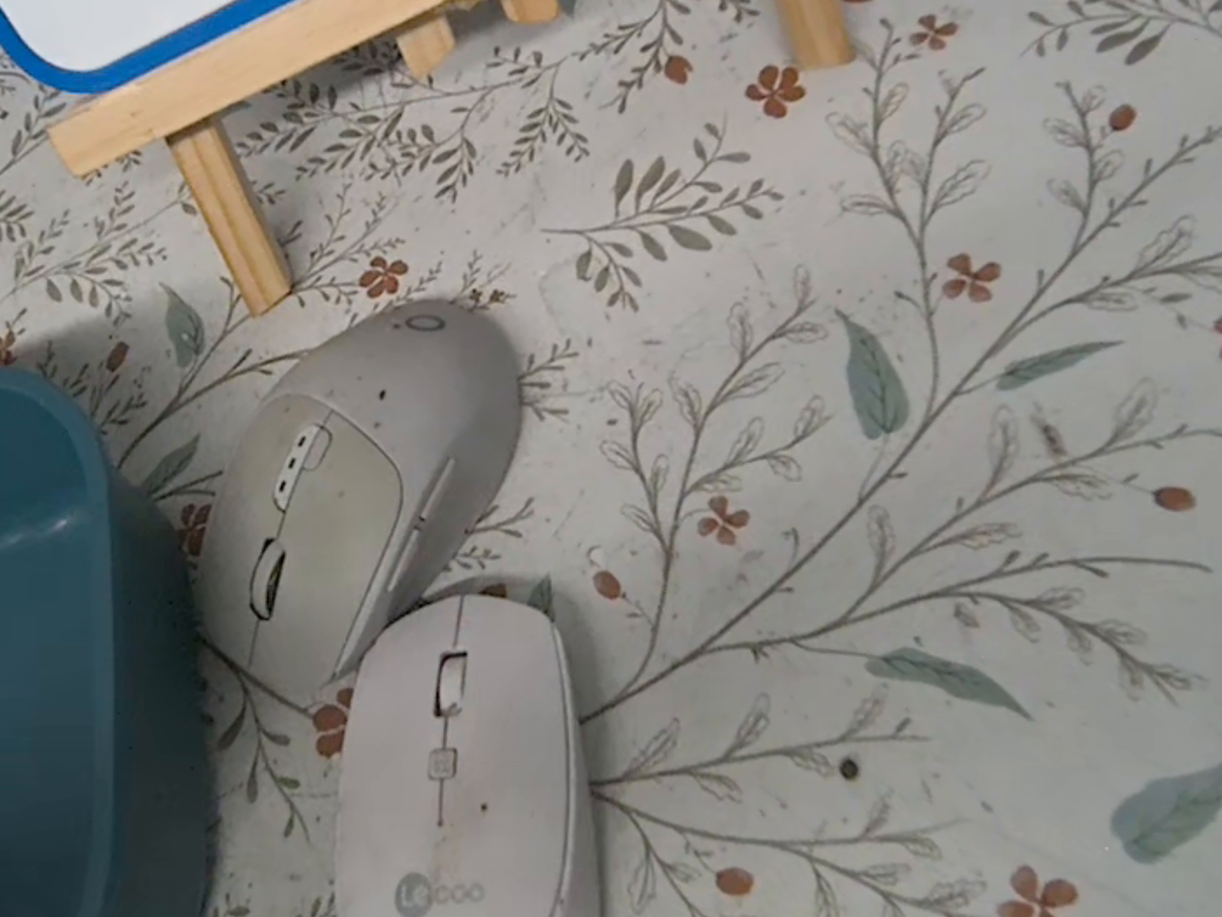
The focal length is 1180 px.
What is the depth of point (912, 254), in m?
0.313
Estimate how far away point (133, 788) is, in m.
0.255
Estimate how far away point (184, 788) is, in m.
0.284
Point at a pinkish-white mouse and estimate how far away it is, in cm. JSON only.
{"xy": [463, 828], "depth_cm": 25.9}
